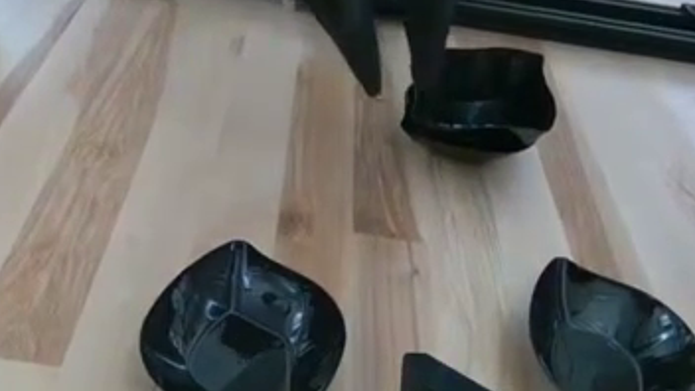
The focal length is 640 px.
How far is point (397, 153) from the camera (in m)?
0.430
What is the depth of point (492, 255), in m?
0.373
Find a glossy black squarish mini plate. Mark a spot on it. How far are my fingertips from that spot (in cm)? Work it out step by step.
Where the fingertips would meet: at (346, 377), depth ≈ 10.9 cm
Glossy black squarish mini plate: at (237, 307), depth ≈ 29.9 cm
Ahead = object depth - fingertip depth = 29.9 - 10.9 = 19.0 cm
Right of the fingertips ≈ -3.2 cm
Down from the fingertips ≈ 0.0 cm
Total distance = sqrt(ahead^2 + right^2 + down^2) = sqrt(19.0^2 + (-3.2)^2 + 0.0^2) = 19.3 cm
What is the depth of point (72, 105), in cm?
42.1
